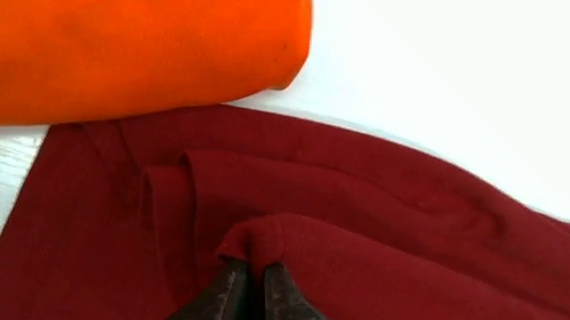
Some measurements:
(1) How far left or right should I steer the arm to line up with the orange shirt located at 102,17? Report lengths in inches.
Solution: Close to 2.1 in left.
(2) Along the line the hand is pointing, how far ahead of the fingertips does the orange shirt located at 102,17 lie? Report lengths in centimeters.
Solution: 6.9 cm forward.
